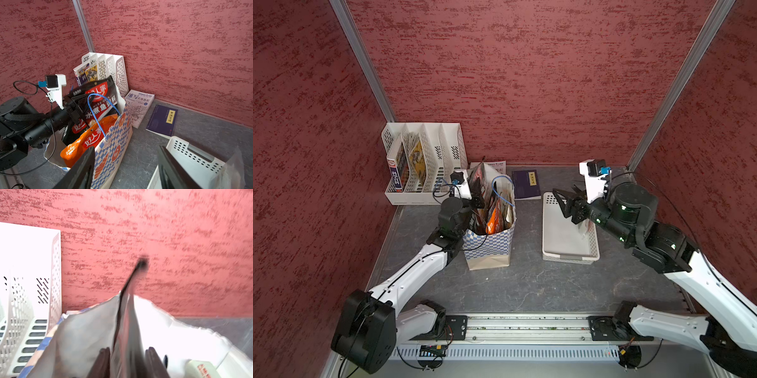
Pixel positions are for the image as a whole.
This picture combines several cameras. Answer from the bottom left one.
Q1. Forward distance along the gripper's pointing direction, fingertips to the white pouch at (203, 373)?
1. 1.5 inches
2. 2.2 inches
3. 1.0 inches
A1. 1.

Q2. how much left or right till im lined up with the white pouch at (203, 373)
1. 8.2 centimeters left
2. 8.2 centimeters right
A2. 2.

